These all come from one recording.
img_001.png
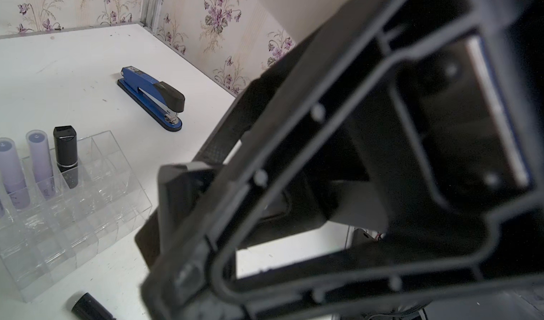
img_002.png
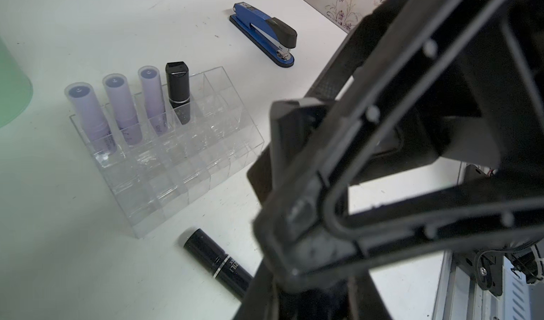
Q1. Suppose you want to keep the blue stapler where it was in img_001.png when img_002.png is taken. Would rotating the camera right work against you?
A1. no

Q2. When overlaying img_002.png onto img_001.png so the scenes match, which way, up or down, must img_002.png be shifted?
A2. down

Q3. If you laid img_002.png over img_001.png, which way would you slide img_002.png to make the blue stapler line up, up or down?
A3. down

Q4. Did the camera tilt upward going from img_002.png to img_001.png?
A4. yes

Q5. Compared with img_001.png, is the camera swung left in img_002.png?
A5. yes

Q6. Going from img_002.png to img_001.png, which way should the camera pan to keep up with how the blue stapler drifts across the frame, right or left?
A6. left

